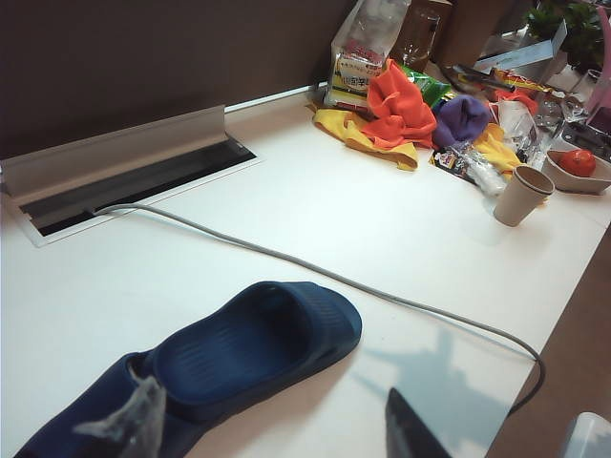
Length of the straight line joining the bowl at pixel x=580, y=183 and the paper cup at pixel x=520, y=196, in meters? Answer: 0.291 meters
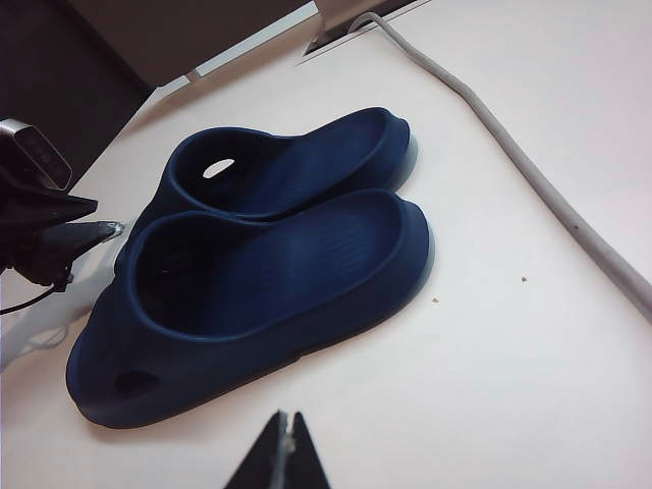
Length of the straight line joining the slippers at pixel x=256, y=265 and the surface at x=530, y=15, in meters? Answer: 0.275 meters
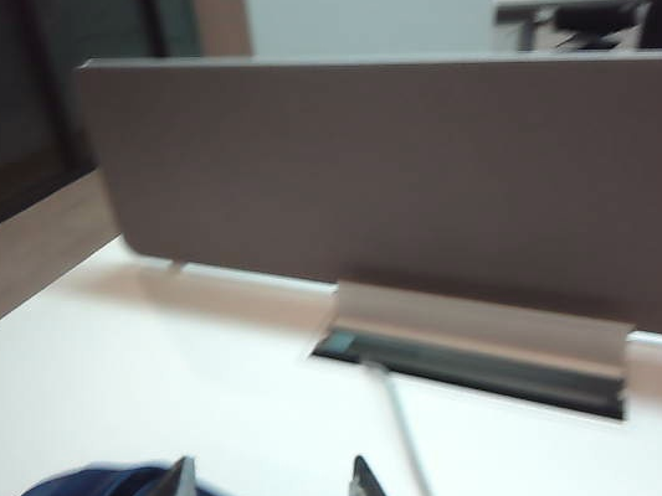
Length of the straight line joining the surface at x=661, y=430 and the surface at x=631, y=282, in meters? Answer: 0.166 meters
